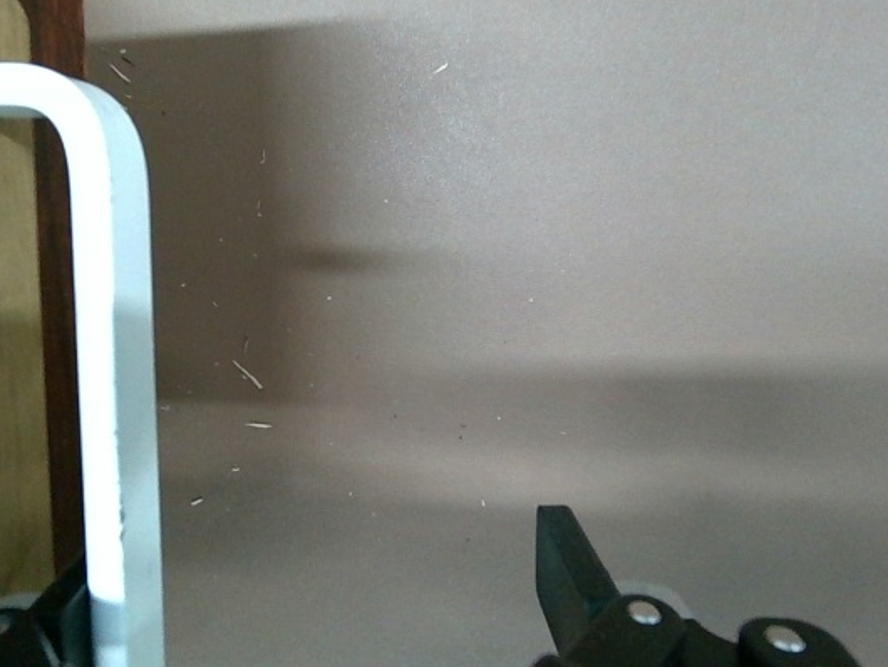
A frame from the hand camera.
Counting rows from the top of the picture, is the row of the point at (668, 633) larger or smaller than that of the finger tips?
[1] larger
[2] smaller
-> 1
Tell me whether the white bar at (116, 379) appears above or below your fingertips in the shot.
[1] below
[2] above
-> 2
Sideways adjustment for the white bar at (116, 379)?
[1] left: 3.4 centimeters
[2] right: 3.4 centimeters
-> 1
